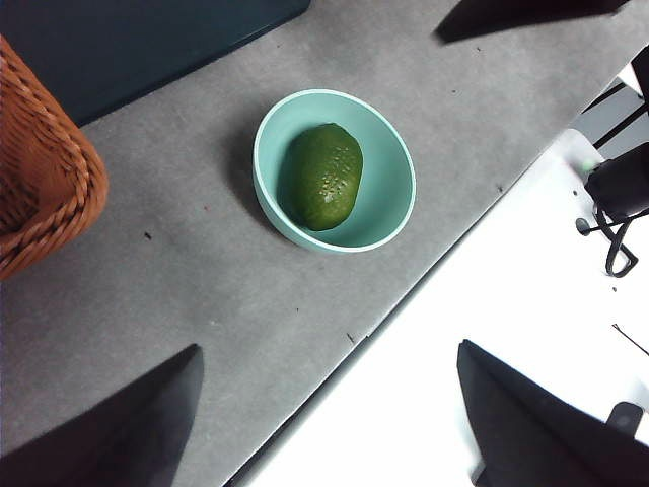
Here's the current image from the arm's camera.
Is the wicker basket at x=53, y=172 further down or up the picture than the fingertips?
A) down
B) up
B)
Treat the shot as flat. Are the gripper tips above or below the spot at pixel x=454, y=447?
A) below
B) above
B)
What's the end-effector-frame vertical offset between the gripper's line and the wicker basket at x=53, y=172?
Up: 19 mm
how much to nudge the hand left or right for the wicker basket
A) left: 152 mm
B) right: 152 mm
A)
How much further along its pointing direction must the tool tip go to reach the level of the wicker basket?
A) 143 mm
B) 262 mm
A)
